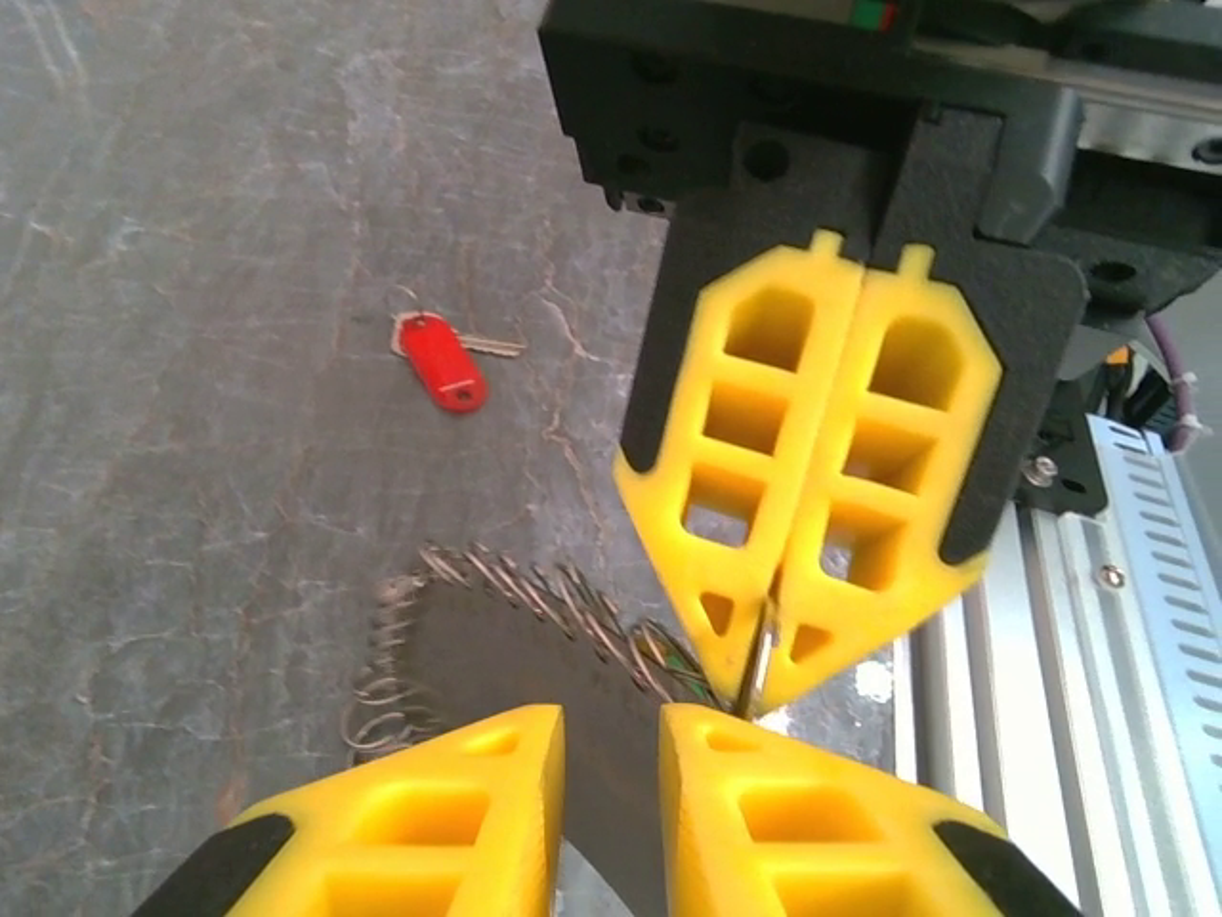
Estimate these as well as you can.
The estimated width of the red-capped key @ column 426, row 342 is 2 centimetres.
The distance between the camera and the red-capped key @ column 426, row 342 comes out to 30 centimetres.
